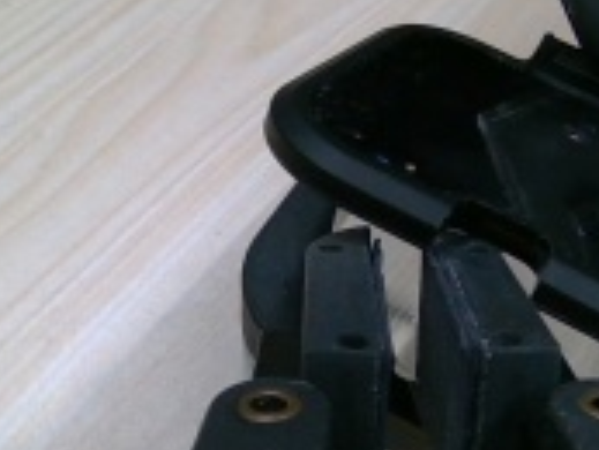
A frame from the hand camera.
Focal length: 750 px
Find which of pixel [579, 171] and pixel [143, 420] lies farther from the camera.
pixel [143, 420]
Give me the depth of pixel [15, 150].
24.7 cm
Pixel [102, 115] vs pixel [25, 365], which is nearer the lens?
pixel [25, 365]
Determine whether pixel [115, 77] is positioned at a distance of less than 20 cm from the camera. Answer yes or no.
no
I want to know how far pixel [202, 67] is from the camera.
27.7 cm
